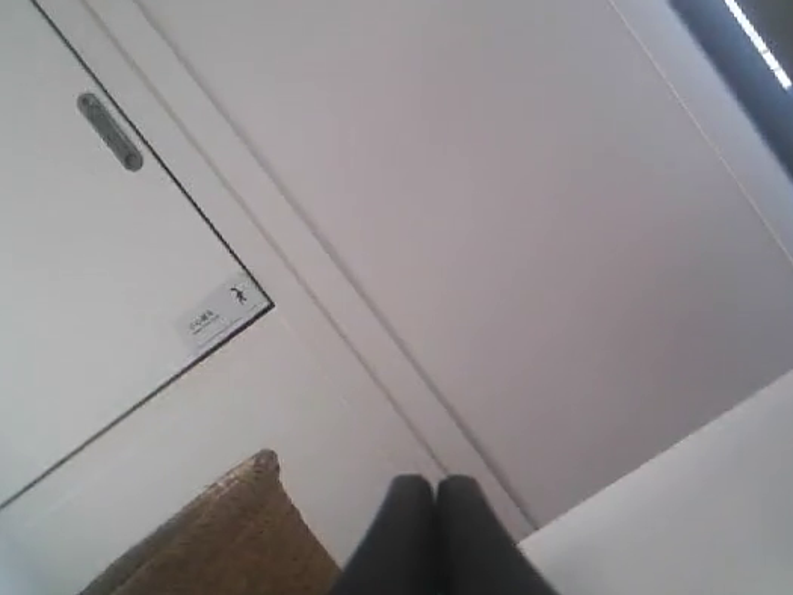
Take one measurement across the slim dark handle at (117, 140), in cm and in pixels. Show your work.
Actual size: about 15.2 cm
Endpoints: (80, 94), (139, 168)
Size in the image = sqrt((139 - 80)^2 + (168 - 94)^2) = 95 px
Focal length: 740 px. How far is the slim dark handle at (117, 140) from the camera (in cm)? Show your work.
Distance from the camera = focal length * actual size / size in the image = 740 * 15.2 / 95 = 118.4 cm
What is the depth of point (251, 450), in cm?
131.7
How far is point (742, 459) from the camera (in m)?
0.644
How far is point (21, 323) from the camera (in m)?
1.318
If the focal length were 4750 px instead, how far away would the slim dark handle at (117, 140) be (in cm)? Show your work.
Distance from the camera = focal length * actual size / size in the image = 4750 * 15.2 / 95 = 760.0 cm
